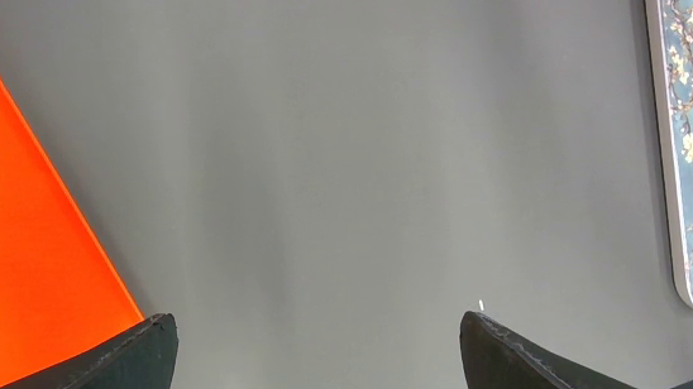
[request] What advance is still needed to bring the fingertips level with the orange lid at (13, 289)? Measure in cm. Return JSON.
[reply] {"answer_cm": 6.6}
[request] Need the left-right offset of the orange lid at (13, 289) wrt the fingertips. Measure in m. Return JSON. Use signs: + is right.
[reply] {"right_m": -0.154}
